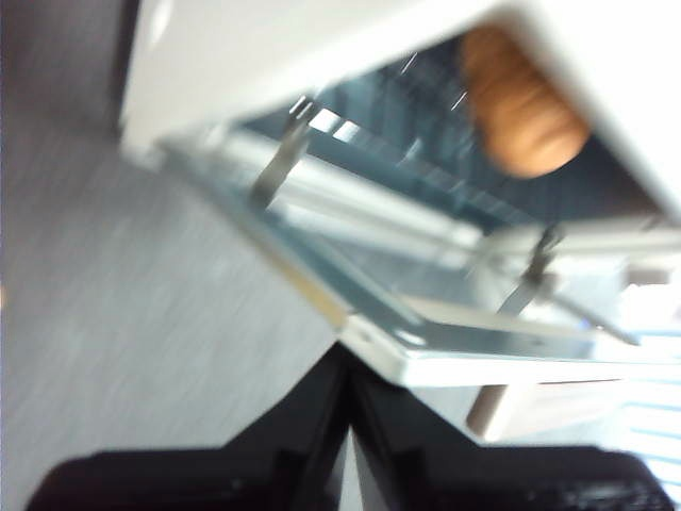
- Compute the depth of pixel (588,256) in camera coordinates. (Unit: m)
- Around 0.350 metres
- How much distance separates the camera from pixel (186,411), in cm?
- Around 25.6 centimetres
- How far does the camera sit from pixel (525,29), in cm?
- Around 13.4 centimetres
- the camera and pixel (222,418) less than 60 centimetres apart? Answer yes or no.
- Yes
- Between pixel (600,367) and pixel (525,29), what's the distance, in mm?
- Around 127 millimetres
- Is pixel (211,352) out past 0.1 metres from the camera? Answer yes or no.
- Yes
